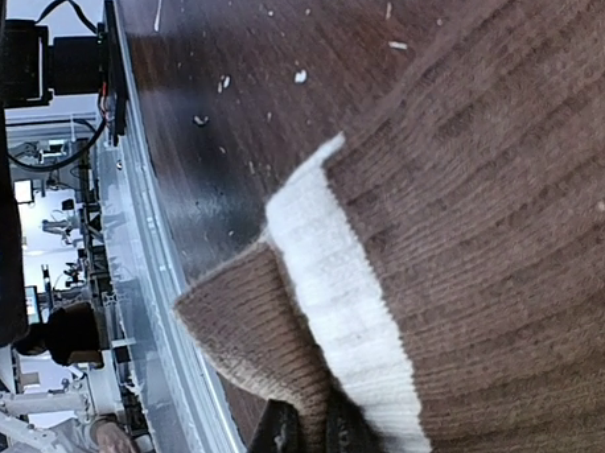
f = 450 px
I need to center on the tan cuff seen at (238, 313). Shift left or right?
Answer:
Easy: left.
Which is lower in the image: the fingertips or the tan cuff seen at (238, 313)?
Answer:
In the image, the fingertips appear lower than the tan cuff seen at (238, 313).
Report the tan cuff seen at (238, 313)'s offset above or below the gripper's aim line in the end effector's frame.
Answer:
Move the gripper 1.0 inches up.
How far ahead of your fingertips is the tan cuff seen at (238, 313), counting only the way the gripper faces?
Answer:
About 0.3 inches.
